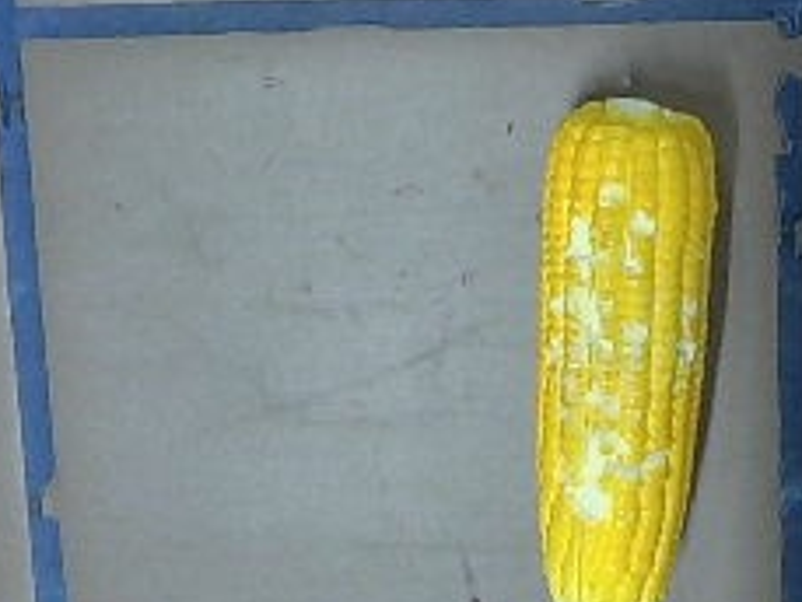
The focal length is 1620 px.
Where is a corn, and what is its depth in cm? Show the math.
Position in the image: (632, 162)
Opposite edges: (541, 393), (699, 401)
Span in pixels = sqrt((699 - 541)^2 + (401 - 393)^2) = 158 px
Actual span ≈ 4.5 cm
Distance from the camera = focal length * actual span / span in pixels = 1620 * 4.5 / 158 = 46.1 cm
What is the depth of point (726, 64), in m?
0.483
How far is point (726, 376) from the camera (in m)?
0.499
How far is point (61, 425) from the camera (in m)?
0.505
